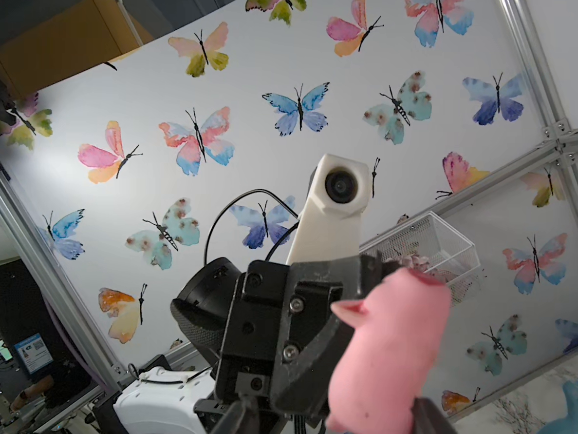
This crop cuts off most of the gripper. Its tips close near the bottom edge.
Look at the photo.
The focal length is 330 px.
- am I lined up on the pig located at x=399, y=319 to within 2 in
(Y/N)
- Y
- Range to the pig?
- 3.3 in
